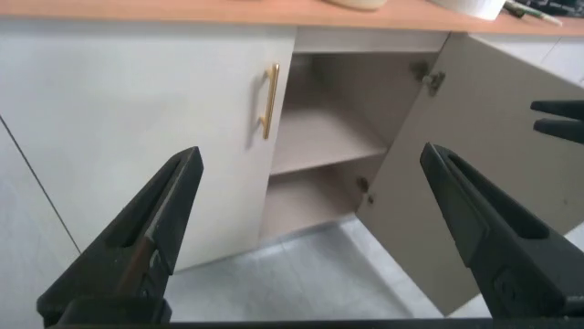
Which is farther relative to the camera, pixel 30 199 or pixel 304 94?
pixel 304 94

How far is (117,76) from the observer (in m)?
0.374

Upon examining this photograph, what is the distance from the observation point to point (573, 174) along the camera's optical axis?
0.490m

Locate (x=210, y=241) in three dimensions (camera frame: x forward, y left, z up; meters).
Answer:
(0.762, 0.206, -0.192)

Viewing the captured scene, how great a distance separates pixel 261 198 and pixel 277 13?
1.433 ft

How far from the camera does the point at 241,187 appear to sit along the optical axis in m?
0.656

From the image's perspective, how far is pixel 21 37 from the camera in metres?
0.298

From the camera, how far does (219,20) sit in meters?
0.361

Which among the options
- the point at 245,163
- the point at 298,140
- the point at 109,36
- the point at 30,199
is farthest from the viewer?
the point at 298,140

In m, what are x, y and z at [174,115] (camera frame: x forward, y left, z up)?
(0.455, 0.177, 0.078)

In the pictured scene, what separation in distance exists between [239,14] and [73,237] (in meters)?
0.501

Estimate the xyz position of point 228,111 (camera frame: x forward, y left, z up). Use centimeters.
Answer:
(49.5, 10.3, 9.1)

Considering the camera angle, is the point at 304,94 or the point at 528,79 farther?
the point at 304,94

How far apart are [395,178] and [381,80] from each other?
0.273 meters

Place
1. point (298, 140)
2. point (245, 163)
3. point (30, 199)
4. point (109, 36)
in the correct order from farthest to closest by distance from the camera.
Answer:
point (298, 140)
point (245, 163)
point (30, 199)
point (109, 36)

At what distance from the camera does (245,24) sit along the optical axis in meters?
0.398

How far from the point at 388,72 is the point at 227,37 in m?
0.521

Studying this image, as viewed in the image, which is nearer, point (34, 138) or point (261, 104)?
point (34, 138)

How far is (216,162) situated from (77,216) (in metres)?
0.256

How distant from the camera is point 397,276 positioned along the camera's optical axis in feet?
3.456

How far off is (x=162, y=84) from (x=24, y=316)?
390 millimetres

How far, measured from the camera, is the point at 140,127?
1.455ft

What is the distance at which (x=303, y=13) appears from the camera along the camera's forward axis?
1.320 feet
